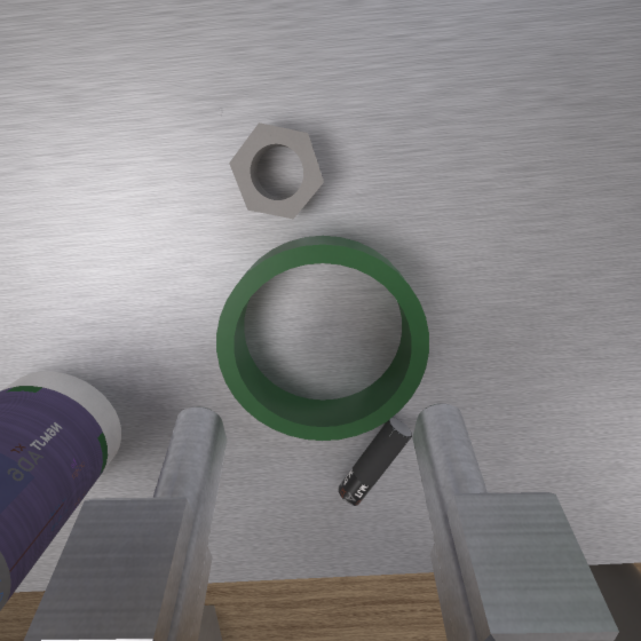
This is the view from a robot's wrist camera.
Which one is closer up, the battery at (374,461) or the nut at (250,171)?
Answer: the nut
distance point (150,377) and the nut at (250,171)
Roughly is fine.
Answer: 0.12 meters
For this image, determine the depth of point (508,77). Roughly is fine.
Answer: 0.16 meters
Give me the range from the camera to point (378,52). Roughly is fine.
Answer: 0.16 meters
What's the depth to point (616,24)? Roughly is fine.
Answer: 0.16 meters
